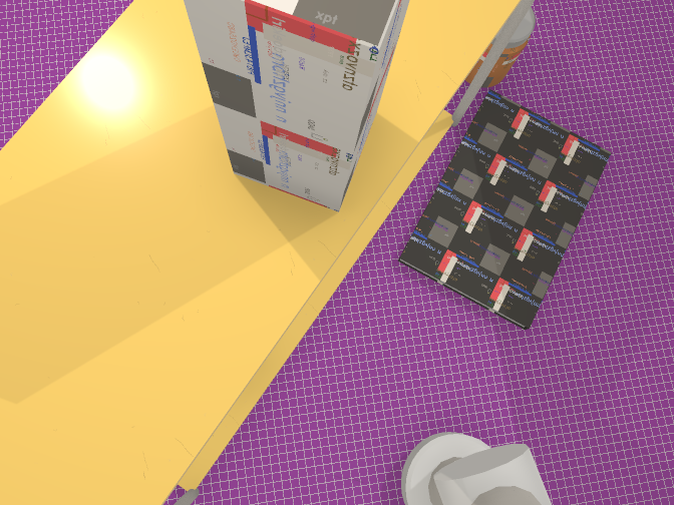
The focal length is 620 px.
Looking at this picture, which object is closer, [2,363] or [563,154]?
[2,363]

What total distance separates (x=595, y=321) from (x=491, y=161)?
0.21m

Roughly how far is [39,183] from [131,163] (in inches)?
2.14

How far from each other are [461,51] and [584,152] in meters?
0.36

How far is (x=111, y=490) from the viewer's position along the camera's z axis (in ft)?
1.09

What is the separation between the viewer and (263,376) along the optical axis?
2.069ft

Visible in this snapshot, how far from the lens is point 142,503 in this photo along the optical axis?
33.3 centimetres

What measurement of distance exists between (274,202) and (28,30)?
0.51m

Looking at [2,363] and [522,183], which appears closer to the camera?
[2,363]

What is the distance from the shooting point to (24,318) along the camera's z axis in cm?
35.0

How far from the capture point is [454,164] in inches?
27.14

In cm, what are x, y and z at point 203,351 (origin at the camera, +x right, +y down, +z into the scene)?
(-7.6, 5.6, 35.2)

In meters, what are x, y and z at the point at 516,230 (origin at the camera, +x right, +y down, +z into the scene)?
(0.194, -0.023, 0.678)

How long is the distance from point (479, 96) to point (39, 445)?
0.58 metres

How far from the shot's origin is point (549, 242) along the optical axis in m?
0.68

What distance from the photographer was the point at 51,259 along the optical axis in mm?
357

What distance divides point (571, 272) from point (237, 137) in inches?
19.34

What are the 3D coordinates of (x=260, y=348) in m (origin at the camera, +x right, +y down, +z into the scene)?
(-0.044, 0.054, 0.355)

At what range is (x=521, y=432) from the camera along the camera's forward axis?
0.65 meters

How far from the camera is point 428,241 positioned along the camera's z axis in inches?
26.33
